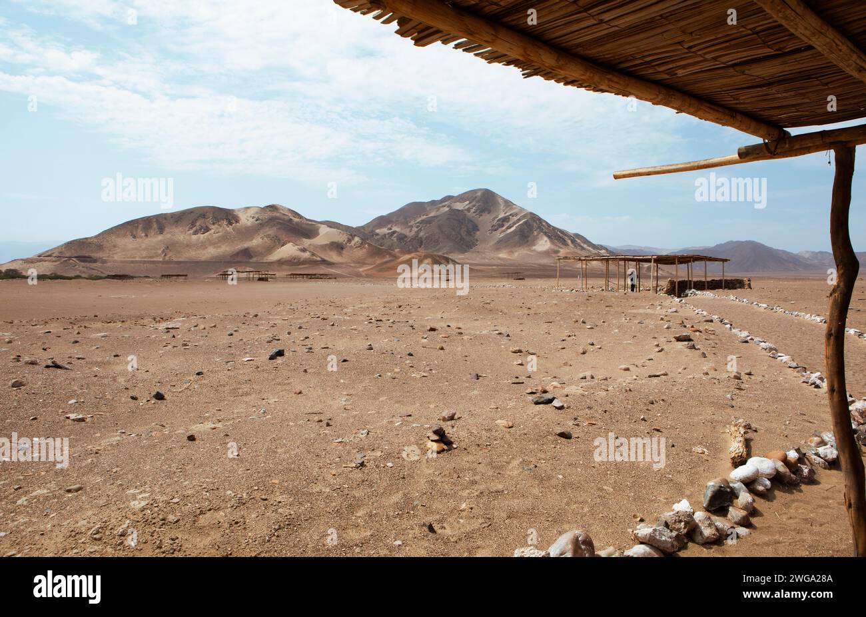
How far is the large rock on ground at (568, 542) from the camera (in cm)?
324.0
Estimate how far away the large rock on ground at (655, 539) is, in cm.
354.7
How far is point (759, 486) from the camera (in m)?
4.328
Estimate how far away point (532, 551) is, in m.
3.338
